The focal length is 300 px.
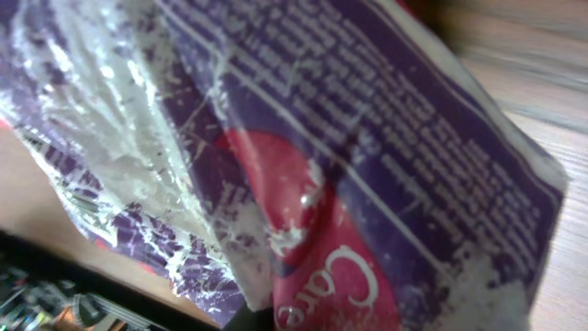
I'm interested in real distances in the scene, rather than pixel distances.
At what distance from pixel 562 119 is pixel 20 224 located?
1.528ft

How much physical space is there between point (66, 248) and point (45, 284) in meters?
0.073

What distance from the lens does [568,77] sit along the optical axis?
7.5 cm

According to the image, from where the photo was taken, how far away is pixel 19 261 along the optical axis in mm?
366

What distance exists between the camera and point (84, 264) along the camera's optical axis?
0.343 meters

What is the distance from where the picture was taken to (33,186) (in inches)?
9.81

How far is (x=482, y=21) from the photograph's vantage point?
7.4cm

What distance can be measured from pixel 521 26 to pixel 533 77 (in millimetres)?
14

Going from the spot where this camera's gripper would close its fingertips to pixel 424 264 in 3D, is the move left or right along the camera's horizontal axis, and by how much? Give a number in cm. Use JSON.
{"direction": "right", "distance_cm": 2.4}

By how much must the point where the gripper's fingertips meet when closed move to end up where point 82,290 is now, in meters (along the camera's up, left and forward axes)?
(-0.114, 0.248, 0.255)

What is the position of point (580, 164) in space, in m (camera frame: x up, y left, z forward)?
(0.000, -0.085, 0.087)

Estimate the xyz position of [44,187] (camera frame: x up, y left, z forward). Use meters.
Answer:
(-0.019, 0.202, 0.241)

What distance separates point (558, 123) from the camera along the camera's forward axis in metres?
0.082

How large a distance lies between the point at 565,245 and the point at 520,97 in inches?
2.50

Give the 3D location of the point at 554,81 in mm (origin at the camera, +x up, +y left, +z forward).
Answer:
(22, -68, 77)

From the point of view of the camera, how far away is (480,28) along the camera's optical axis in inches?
2.95

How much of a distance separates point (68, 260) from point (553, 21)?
1.522 ft

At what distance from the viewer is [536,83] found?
0.257 ft

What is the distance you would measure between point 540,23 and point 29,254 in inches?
19.99

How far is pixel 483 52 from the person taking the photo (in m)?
0.078

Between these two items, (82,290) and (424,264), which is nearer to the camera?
(424,264)
